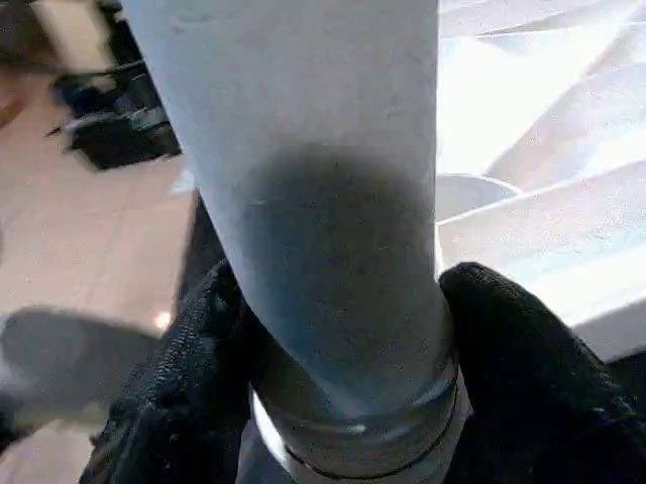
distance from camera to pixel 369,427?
3.3 inches from the camera.

